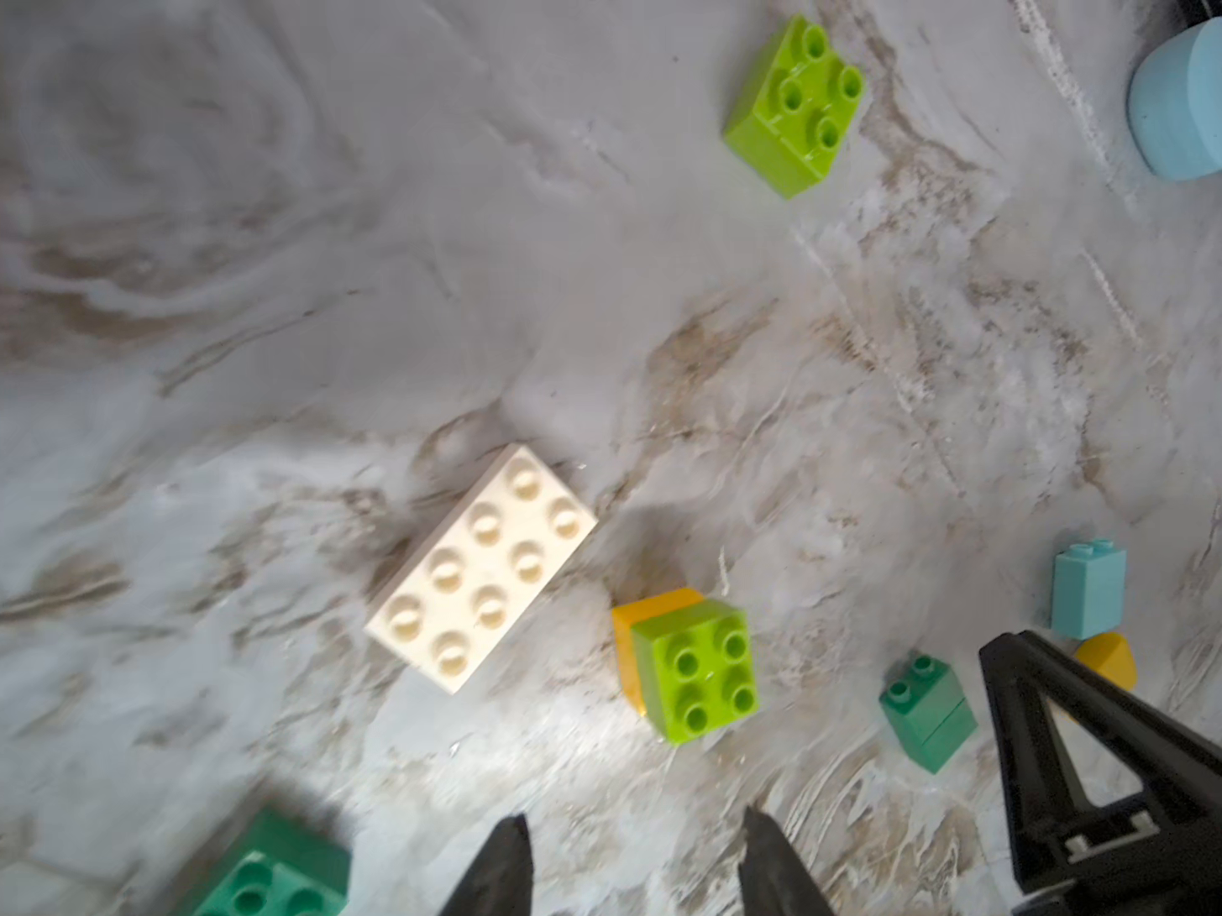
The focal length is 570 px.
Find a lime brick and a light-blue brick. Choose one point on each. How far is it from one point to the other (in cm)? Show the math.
Lime brick: pixel (792, 116), depth: about 17.0 cm
Light-blue brick: pixel (1088, 571), depth: about 27.7 cm
Offset in the image plane: about 22.1 cm
Depth offset = 27.7 - 17.0 = 10.7 cm
Total distance = sqrt(offset in the image plane^2 + depth offset^2) = sqrt(22.1^2 + 10.7^2) = 24.6 cm
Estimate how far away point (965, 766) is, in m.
0.29
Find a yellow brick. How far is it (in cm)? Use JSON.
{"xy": [685, 595], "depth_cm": 19.3}
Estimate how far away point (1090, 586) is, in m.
0.28
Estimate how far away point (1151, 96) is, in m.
0.24
